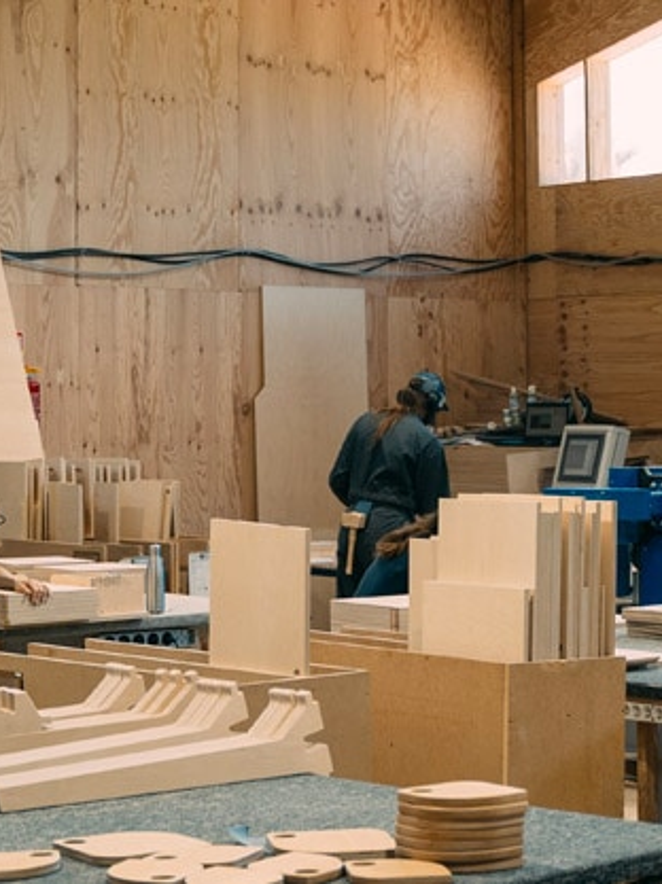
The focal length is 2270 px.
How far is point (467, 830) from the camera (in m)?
2.967
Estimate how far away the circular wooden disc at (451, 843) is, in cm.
296.7
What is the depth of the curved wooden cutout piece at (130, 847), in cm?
303.5
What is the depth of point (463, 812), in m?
2.963
